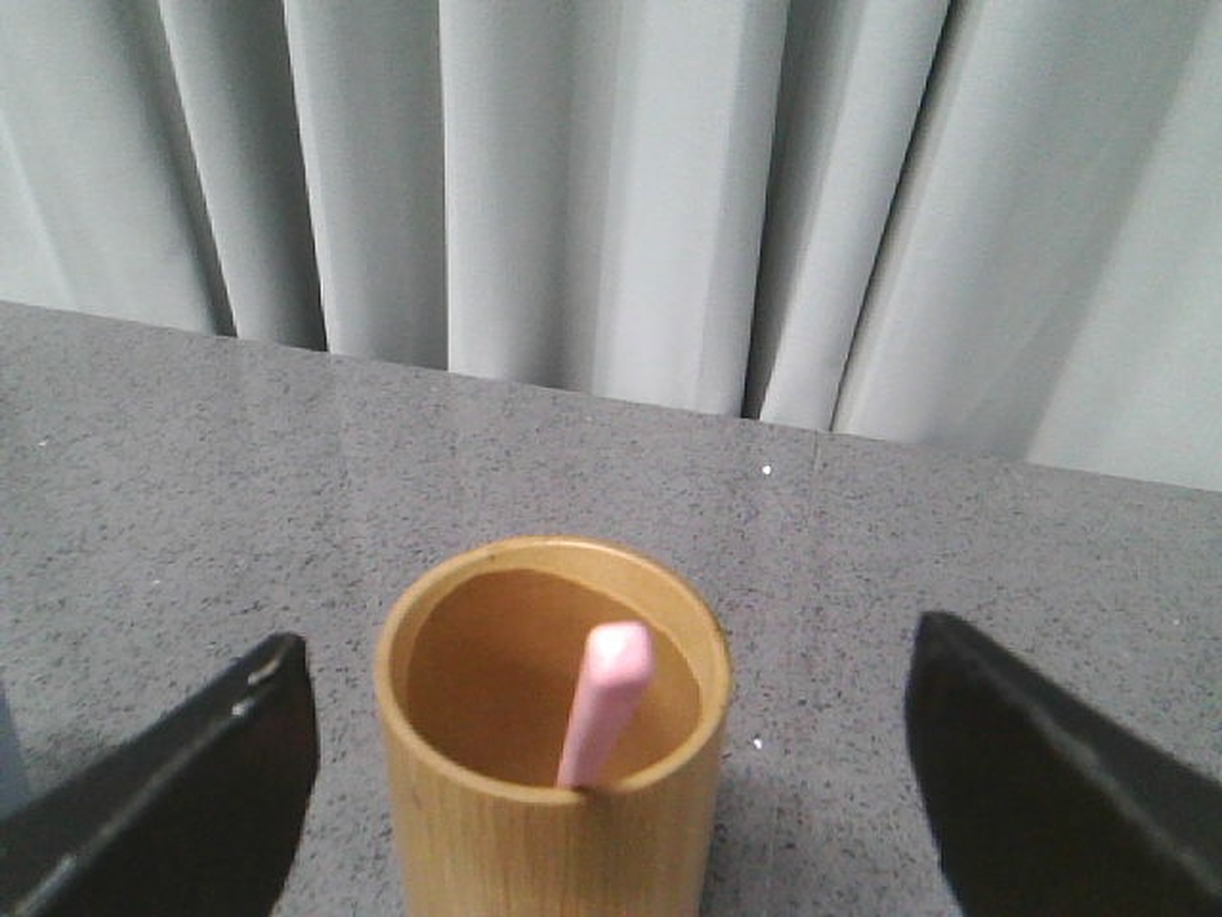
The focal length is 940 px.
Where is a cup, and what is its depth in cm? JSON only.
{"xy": [482, 644], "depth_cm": 25.5}
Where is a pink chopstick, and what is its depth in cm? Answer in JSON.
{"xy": [617, 663], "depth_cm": 10.9}
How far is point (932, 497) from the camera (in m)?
0.498
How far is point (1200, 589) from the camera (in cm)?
44.6
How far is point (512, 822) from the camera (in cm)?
18.7
